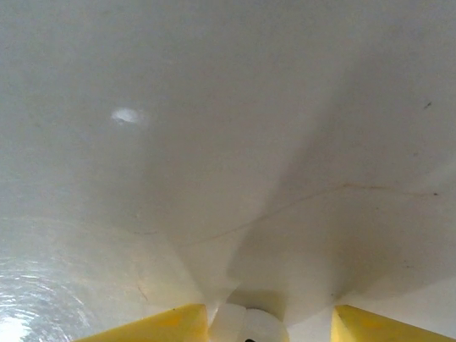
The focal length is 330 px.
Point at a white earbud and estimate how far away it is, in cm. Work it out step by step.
Position in the image: (252, 337)
Edges: (209, 337), (289, 341)
Size in pixels = √((289 − 209)² + (341 − 337)²) = 80 px
Physical size ≈ 2.1 cm
Depth = focal length × physical size / size in pixels = 330 × 2.1 / 80 = 8.7 cm
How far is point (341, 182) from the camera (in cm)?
6.7
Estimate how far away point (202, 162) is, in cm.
6.6
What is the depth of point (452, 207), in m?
0.07
